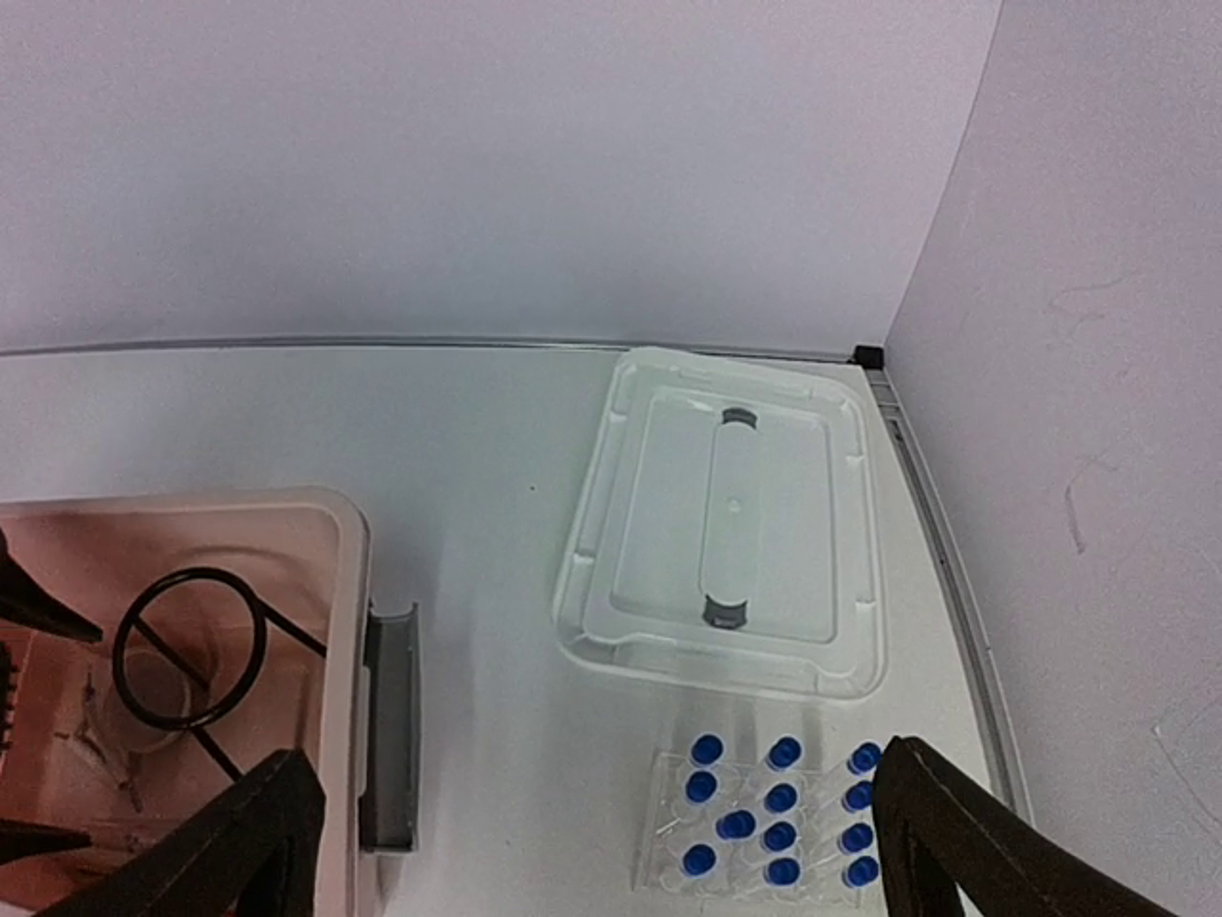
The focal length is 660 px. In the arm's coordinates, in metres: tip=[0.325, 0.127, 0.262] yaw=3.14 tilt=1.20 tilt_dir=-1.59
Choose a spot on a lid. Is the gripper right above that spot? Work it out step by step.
Lid: pixel (718, 568)
Spot straight below the gripper: (577, 904)
Gap right in the picture ~ 0.096 m
Gap up in the picture ~ 0.213 m
Picture right, in the arm's axes = (cos(yaw), sin(yaw)) = (cos(3.14), sin(3.14)) = (-1.000, 0.002)
Picture up, in the arm's axes = (-sin(yaw), cos(yaw)) = (-0.002, -1.000)
Move = gap right * picture right + gap up * picture up = 0.096 * (-1.000, 0.002) + 0.213 * (-0.002, -1.000) = (-0.096, -0.213) m
Target = tip + move = (0.325, 0.127) + (-0.096, -0.213) = (0.229, -0.086) m
Distance to move = sqrt((-0.096)**2 + (-0.213)**2) = 0.234 m
Lined up (within 0.02 m)? 0.234 >= 0.02, so no
